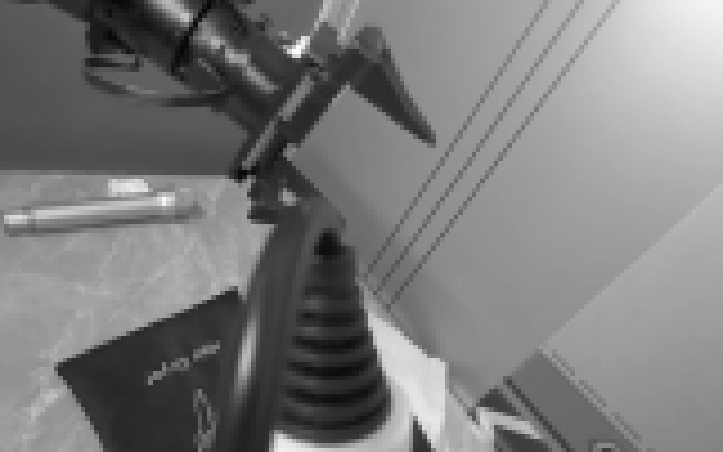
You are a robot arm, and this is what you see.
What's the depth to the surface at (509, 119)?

About 21.6 in.

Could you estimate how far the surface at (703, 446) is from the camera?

About 17.8 in.

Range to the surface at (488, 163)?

About 22.6 in.

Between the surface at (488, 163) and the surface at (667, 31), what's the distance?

About 9.1 in.

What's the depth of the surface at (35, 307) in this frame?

About 14.3 in.

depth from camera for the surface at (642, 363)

About 18.8 in.

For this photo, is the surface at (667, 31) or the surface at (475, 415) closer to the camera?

The surface at (667, 31).

